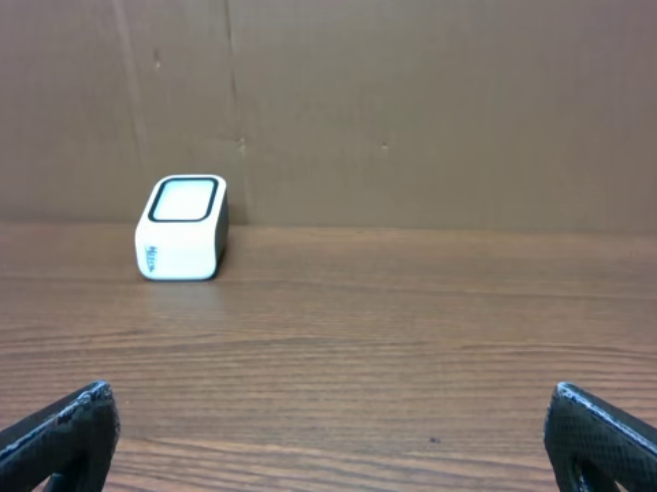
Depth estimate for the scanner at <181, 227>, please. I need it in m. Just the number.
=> 0.489
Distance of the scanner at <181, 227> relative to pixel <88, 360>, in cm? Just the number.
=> 16.6
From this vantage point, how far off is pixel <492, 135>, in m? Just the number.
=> 0.572
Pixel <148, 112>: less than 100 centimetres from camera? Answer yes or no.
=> yes
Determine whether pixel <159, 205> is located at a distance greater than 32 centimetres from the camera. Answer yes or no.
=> yes
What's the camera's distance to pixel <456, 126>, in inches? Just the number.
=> 22.5
